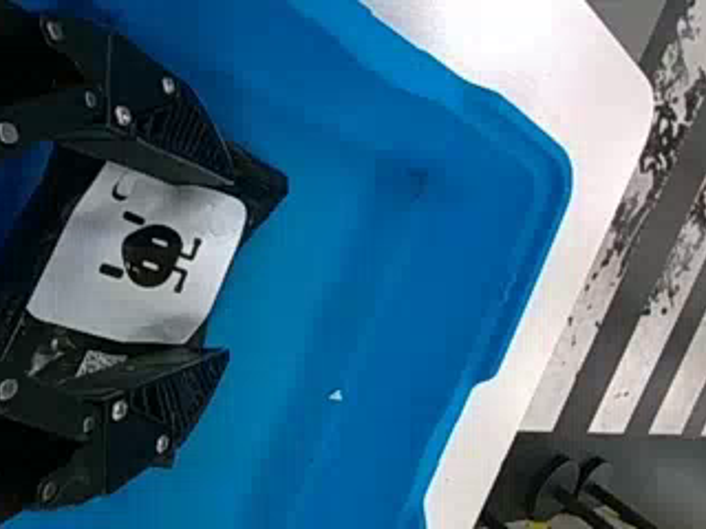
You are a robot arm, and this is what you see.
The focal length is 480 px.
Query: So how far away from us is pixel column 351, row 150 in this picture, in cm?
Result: 24.9 cm
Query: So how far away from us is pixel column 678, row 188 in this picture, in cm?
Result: 194.6 cm
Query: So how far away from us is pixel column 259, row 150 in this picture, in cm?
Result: 22.4 cm
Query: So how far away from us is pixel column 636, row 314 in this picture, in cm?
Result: 209.4 cm
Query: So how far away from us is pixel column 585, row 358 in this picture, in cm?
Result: 197.9 cm
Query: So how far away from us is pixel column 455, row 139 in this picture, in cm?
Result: 21.0 cm
